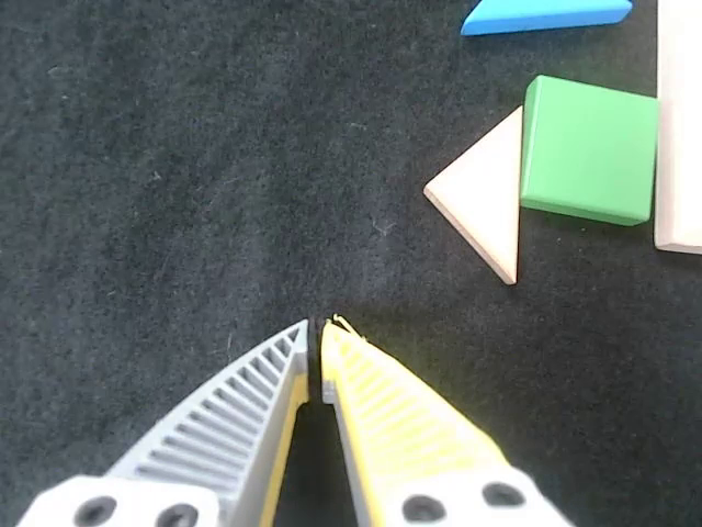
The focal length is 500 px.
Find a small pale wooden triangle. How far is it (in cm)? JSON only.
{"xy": [488, 197], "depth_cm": 13.8}
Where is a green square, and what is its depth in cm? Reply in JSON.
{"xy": [591, 152], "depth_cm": 13.6}
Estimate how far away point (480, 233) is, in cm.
13.8
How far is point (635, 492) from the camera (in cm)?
13.4
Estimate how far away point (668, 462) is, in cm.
13.4
